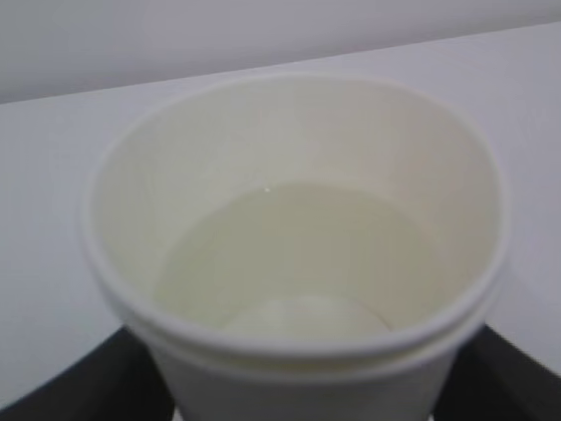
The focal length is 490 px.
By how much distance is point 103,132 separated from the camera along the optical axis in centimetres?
27.1

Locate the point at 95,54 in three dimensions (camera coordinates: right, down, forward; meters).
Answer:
(-0.124, -0.105, 0.334)

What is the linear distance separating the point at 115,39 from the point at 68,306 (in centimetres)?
22.4

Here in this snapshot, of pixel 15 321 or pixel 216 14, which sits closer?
pixel 15 321

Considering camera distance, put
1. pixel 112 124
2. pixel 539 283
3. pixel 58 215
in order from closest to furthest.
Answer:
pixel 539 283
pixel 58 215
pixel 112 124

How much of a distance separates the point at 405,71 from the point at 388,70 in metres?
0.01

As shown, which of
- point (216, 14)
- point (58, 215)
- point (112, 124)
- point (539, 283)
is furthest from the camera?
point (216, 14)

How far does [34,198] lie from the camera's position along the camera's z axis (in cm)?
22.2

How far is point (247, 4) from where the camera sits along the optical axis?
34.0 centimetres

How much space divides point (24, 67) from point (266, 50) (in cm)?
16.3

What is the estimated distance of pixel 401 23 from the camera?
37.9 centimetres

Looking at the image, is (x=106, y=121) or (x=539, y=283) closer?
(x=539, y=283)

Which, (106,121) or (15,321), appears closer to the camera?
(15,321)

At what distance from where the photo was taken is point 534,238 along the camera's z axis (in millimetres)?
177

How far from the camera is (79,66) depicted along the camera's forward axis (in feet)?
1.10

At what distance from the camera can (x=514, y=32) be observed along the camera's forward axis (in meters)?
0.36

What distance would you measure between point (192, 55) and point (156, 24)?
1.23 inches

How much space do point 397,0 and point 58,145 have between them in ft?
0.86

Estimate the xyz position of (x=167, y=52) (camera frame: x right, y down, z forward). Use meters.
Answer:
(-0.079, -0.110, 0.345)

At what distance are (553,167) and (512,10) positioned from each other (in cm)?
24.6

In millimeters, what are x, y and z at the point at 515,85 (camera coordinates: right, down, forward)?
(138, -74, 286)

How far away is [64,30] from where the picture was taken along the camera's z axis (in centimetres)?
32.0

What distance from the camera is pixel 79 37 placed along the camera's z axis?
32.5cm
